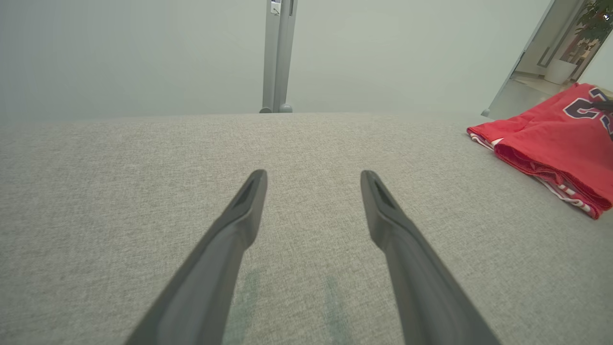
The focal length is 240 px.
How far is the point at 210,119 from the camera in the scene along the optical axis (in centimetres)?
27.3

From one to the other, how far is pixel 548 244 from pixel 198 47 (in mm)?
599

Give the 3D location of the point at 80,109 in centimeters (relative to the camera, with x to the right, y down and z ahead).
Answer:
(-44.3, -10.8, 43.9)

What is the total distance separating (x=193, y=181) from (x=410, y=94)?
2.474 ft

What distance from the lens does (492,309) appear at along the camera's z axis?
0.472 feet

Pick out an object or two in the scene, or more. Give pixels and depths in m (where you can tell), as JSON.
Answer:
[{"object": "garment", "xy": [550, 144], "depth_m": 0.294}, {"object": "grey post", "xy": [278, 57]}]

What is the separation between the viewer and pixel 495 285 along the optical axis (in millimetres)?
159

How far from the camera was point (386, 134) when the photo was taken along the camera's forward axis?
12.48 inches

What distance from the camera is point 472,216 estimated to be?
214 millimetres

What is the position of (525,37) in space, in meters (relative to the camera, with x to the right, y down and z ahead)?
(0.775, -0.454, 0.789)

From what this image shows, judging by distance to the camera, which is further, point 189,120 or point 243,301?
point 189,120

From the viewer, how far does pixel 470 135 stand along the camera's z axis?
37.4 centimetres

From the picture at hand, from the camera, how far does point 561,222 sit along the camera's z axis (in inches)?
9.18

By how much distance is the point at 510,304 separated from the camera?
14.9 cm

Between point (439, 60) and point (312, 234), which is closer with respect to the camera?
point (312, 234)

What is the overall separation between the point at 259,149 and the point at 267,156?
0.014 metres

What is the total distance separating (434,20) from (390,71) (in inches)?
6.62

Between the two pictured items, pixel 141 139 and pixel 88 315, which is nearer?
pixel 88 315
